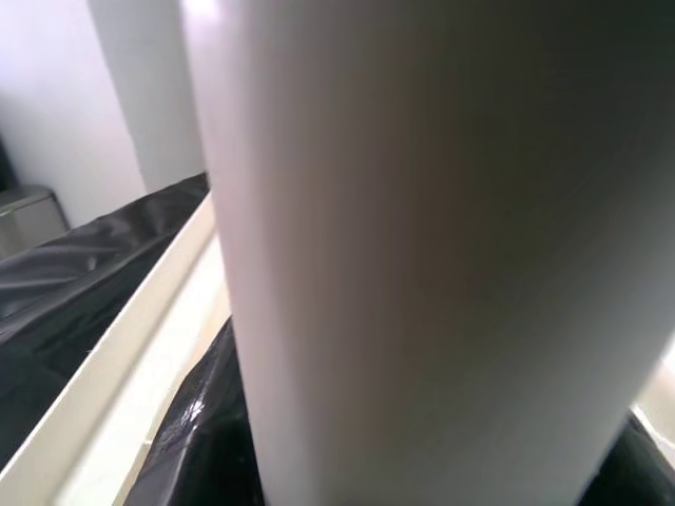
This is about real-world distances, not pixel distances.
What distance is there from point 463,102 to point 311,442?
49 mm

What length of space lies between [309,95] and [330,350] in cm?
3.0

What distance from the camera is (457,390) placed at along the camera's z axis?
5.4cm

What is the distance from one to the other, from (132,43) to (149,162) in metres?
0.250

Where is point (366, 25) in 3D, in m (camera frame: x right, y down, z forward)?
(0.003, -0.021, 0.040)

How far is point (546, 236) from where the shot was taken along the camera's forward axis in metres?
0.047

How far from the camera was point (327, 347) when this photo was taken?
5.4 cm

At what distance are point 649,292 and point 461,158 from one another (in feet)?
0.109

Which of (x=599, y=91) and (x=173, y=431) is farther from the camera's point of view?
(x=173, y=431)

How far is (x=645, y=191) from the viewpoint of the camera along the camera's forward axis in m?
0.047

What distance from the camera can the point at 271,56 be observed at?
0.140ft

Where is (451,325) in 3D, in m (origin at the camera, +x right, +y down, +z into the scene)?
(0.013, 0.009, 0.050)

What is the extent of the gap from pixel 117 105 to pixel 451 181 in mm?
1026

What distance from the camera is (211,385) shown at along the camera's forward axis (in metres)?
0.066

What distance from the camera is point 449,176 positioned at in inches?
1.73

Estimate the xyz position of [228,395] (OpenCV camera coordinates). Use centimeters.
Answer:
(-1.7, 2.3, 6.5)

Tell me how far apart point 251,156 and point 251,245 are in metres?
0.011

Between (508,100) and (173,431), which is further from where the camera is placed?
(173,431)

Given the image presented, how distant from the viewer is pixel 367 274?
0.162 ft

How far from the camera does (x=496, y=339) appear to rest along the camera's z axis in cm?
5.1
